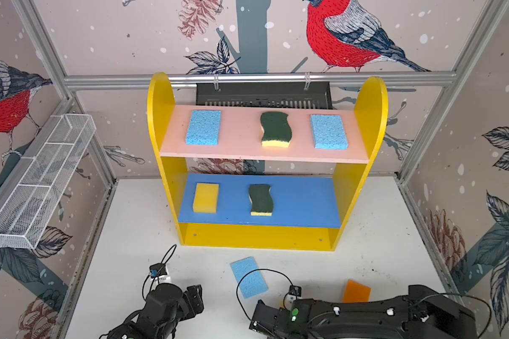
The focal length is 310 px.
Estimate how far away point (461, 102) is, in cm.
98.1
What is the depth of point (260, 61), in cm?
94.3
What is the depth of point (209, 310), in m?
0.895
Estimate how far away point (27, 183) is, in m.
0.756
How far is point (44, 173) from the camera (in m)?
0.815
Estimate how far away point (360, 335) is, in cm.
50.6
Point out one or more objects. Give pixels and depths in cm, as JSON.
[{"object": "white wire basket", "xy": [25, 215], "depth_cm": 72.0}, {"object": "yellow shelf unit", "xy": [238, 176], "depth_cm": 126.0}, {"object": "black perforated metal tray", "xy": [228, 93], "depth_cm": 95.8}]
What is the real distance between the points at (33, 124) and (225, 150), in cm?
55.1
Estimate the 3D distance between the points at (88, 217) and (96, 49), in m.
0.581
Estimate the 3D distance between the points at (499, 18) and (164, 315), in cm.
110.6
